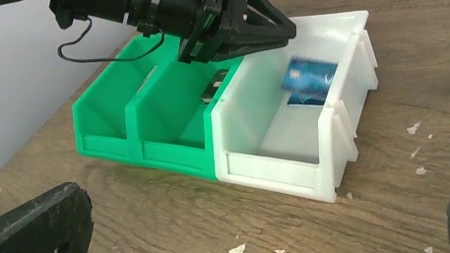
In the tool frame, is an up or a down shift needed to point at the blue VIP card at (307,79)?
Down
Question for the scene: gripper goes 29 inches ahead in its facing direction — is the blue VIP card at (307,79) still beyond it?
No
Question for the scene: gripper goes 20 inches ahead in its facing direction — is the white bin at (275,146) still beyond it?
No
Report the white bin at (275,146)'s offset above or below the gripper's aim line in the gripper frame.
Down by 6.8 inches
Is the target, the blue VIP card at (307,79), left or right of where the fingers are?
Right
